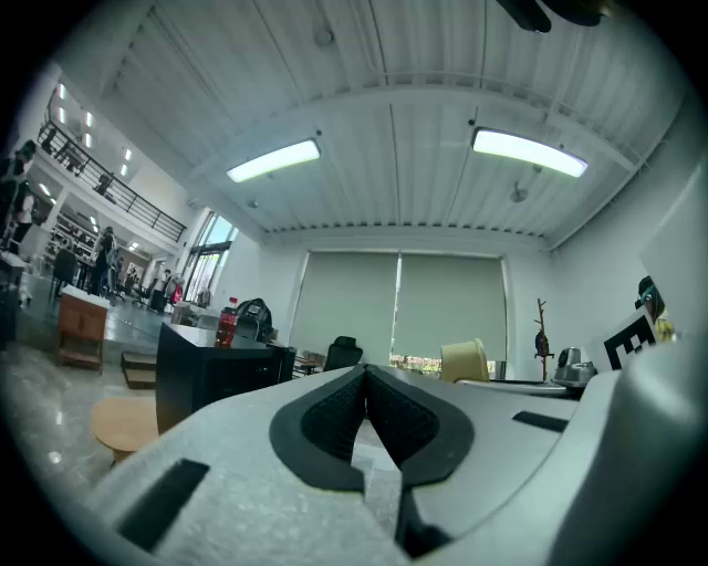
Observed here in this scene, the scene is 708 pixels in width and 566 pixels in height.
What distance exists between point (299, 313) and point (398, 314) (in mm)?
1608

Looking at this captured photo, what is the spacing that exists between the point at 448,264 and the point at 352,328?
1.769m

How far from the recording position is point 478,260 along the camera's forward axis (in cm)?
228.1

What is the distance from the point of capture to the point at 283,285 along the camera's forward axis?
275.5cm

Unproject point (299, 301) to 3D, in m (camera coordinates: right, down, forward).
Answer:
(-0.968, 0.350, 2.754)

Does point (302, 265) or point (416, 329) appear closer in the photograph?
point (416, 329)

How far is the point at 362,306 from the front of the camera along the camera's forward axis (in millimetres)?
2493

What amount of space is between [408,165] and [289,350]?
75.76 inches

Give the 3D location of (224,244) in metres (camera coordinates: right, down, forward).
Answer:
(-3.713, -1.015, 3.935)

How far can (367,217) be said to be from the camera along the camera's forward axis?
2.452m

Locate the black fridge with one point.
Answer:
(210,376)

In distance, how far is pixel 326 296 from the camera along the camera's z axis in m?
2.669

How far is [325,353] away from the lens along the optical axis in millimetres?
2396

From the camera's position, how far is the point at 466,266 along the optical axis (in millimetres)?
2301

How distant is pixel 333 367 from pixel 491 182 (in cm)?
299.7

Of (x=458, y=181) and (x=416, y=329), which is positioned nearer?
(x=458, y=181)

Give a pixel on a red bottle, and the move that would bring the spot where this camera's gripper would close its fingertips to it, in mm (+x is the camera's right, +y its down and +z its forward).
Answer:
(227, 324), offset (-423, 88, 343)

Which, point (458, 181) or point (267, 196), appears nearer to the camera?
point (458, 181)

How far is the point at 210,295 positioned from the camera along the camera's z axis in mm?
2669
